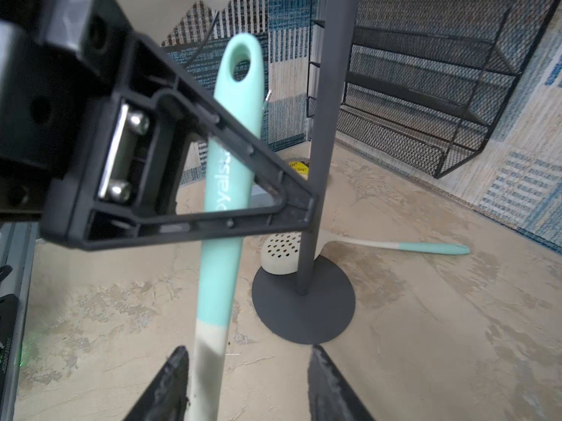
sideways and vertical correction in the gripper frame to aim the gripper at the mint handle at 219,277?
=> left by 1.3 centimeters and up by 2.3 centimeters
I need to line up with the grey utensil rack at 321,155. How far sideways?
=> right by 6.1 centimeters
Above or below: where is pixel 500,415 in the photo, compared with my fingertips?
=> below
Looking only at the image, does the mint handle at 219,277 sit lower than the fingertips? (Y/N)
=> N
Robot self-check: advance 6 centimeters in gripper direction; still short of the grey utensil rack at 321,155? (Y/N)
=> Y
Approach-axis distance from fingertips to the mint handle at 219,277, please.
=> approx. 1.9 centimeters
